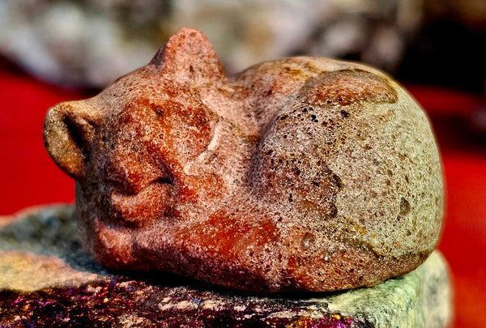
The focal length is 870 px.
- Tell me how far into the scene the reddish-orange stone located at (251, 171) sits, measured from the camera. Round it.
- Roughly 0.26 m.
- How far apart are the spot at (257, 274) and the reddish-orange stone located at (251, 171) in real space, point to point? Round it.
- Roughly 0.03 m.
- Measure how far the spot at (258, 172) and the spot at (322, 253) are from each other. Round it.
- Roughly 0.03 m.
- What is the distance between the camera and the spot at (194, 48)? Round it.
- Roughly 0.28 m.
